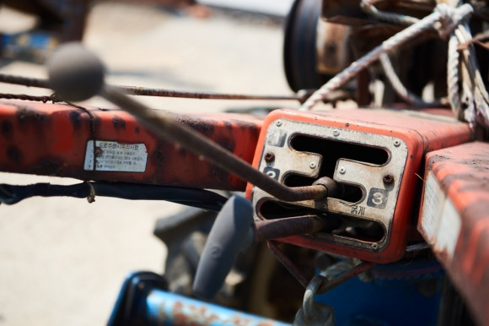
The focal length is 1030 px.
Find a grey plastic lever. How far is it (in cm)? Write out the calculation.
Position in the image: (223, 246)
Edge pixels: (201, 298), (244, 198)
Span in the image = sqrt((244 - 201)^2 + (298 - 198)^2) = 109 px
Physical span: about 8.8 cm
Depth = focal length * physical span / span in the image = 1030 * 8.8 / 109 = 83.2 cm
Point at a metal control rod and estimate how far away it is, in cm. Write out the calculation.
Position in the image: (88, 84)
Edge pixels: (48, 61), (319, 198)
Span in the image = sqrt((319 - 48)^2 + (198 - 61)^2) = 304 px
Physical span: about 22.4 cm
Depth = focal length * physical span / span in the image = 1030 * 22.4 / 304 = 75.9 cm
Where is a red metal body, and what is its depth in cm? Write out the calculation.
Position in the image: (409, 192)
Edge pixels: (289, 242), (443, 111)
Span in the image = sqrt((443 - 289)^2 + (242 - 111)^2) = 202 px
Physical span: about 20.5 cm
Depth = focal length * physical span / span in the image = 1030 * 20.5 / 202 = 104.5 cm
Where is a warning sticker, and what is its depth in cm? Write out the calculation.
Position in the image: (439, 218)
Edge pixels: (429, 172), (448, 258)
Span in the image = sqrt((448 - 429)^2 + (258 - 172)^2) = 88 px
Physical span: about 7.6 cm
Depth = focal length * physical span / span in the image = 1030 * 7.6 / 88 = 89.0 cm
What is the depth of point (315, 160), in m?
1.037
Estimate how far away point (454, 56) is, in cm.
123.7
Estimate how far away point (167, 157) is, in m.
1.077
